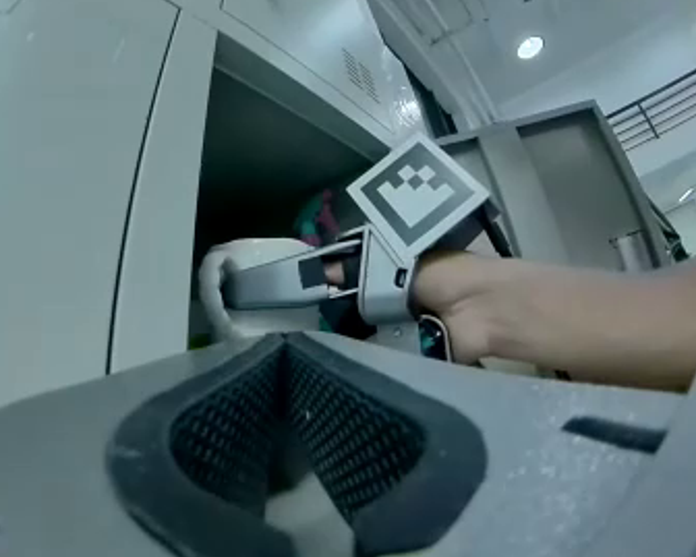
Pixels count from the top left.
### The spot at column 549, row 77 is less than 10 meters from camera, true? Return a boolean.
True

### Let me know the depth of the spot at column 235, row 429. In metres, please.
0.087 meters

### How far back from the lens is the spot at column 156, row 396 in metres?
0.071 meters

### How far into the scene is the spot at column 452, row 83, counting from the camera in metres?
4.613 meters

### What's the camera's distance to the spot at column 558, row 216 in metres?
0.312 meters

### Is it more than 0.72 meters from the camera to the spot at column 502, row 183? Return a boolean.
False

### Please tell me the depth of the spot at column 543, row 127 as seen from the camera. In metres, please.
0.317 meters

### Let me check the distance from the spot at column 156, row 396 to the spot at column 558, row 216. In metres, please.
0.371 meters

